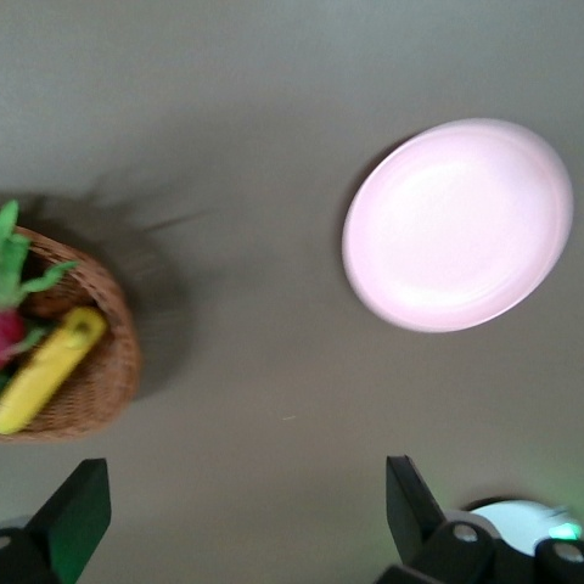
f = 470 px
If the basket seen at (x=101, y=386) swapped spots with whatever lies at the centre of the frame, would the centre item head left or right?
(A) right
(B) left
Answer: (B) left
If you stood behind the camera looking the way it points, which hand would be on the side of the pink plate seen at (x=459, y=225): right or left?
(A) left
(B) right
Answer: (B) right
